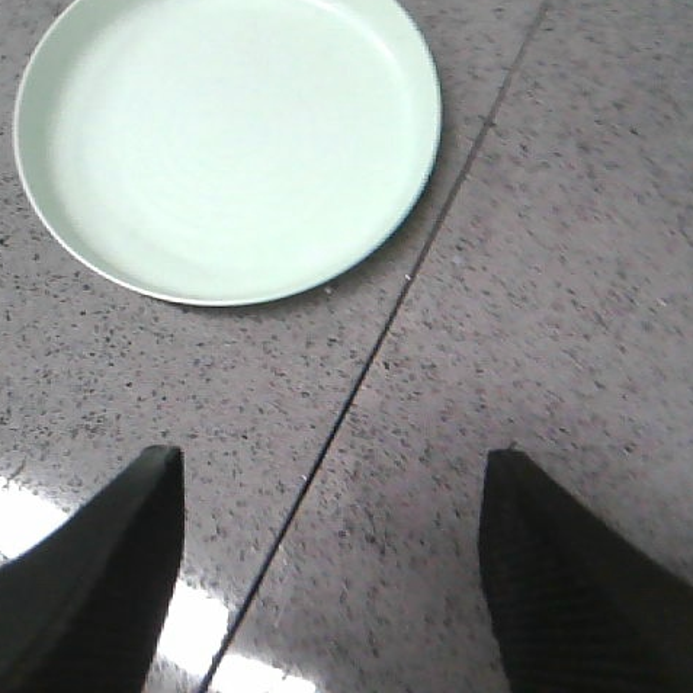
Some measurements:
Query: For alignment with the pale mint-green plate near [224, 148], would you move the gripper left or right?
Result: left
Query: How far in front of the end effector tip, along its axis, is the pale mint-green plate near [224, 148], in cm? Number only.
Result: 23.7
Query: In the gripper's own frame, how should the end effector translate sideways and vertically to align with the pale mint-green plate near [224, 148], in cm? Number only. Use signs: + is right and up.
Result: -4.9, 2.6
